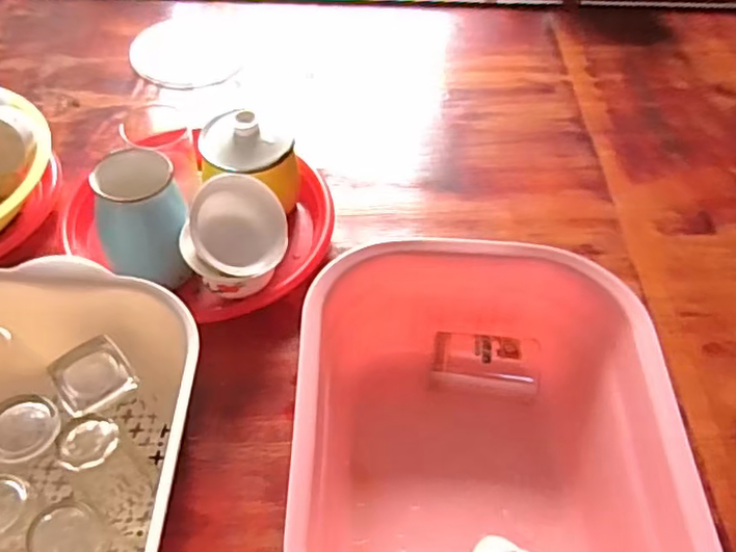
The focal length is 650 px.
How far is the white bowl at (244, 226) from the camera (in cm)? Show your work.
Edges: (243, 174), (243, 279)
Physical size ≈ 8.7 cm
Size in pixels = 279 - 174 = 105 px
Depth = focal length × physical size / size in pixels = 650 × 8.7 / 105 = 53.9 cm
